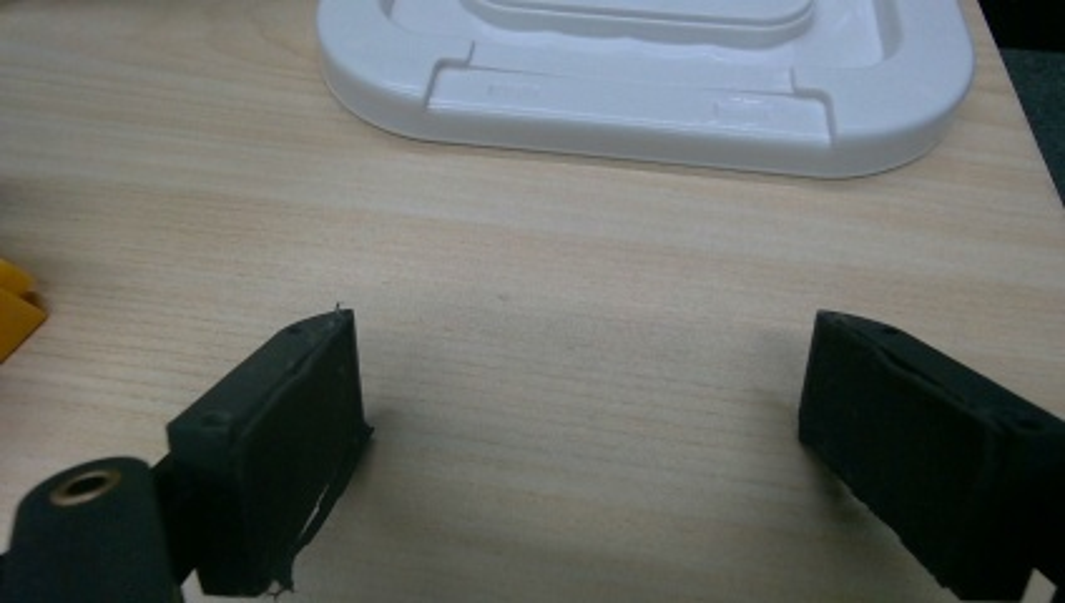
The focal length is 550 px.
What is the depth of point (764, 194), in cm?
12.7
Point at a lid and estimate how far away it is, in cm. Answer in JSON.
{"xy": [654, 76], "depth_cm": 13.9}
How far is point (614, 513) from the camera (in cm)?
9.3
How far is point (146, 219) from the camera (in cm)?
12.4
